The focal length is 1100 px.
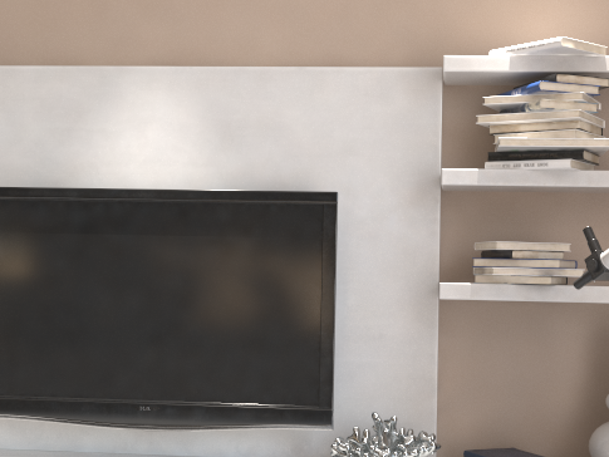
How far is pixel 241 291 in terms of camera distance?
3.26m

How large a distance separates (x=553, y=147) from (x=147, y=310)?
4.18 ft

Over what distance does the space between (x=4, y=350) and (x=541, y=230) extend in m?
1.66

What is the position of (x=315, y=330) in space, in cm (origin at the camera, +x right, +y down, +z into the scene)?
(3, 30, 322)

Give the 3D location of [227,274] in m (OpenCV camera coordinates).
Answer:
(-0.22, 0.13, 3.27)

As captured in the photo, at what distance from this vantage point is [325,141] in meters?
3.38

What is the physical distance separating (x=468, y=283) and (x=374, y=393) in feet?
1.54

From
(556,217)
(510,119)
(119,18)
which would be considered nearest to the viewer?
(510,119)

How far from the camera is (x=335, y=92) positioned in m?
3.38

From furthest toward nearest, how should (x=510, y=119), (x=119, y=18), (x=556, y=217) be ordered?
(x=119, y=18) > (x=556, y=217) > (x=510, y=119)

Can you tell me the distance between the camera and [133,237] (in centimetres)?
331

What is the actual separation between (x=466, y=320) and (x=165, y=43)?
1284 millimetres

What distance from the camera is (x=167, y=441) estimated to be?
3413 mm

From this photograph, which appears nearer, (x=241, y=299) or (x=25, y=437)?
(x=241, y=299)

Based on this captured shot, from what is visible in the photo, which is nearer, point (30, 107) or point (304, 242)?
point (304, 242)

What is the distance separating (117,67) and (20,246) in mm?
633

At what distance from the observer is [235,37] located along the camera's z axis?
3481 millimetres

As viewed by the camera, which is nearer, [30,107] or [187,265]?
[187,265]

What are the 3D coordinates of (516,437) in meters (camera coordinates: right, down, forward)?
(0.64, 0.63, 3.31)

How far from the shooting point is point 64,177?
3.50 metres

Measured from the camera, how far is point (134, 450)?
343 centimetres

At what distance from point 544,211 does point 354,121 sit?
64 centimetres

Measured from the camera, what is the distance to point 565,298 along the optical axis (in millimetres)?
3079
